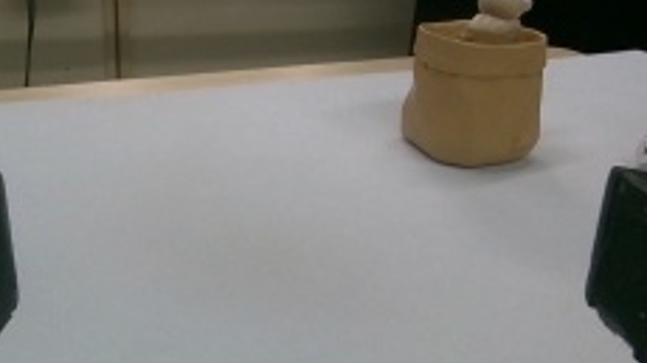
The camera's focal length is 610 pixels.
| required jaw opening for the tan cup (cm) | 7 |
